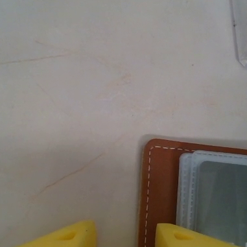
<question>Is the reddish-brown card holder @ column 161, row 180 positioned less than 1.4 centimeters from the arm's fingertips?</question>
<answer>No.</answer>
